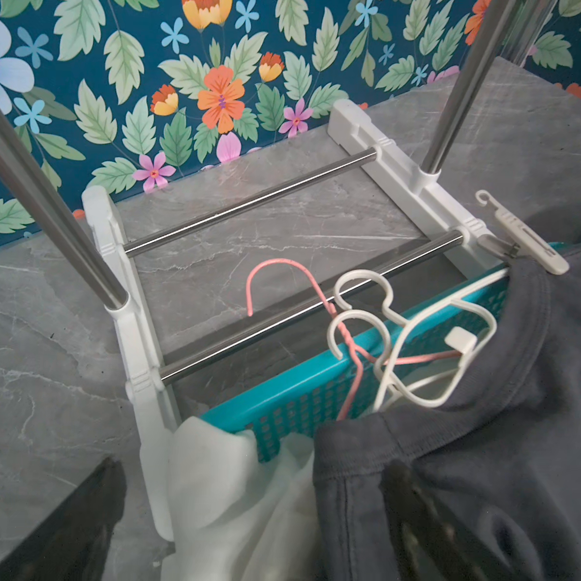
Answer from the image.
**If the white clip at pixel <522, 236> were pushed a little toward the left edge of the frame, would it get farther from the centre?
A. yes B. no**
B

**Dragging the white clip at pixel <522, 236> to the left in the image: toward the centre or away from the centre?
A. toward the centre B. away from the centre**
A

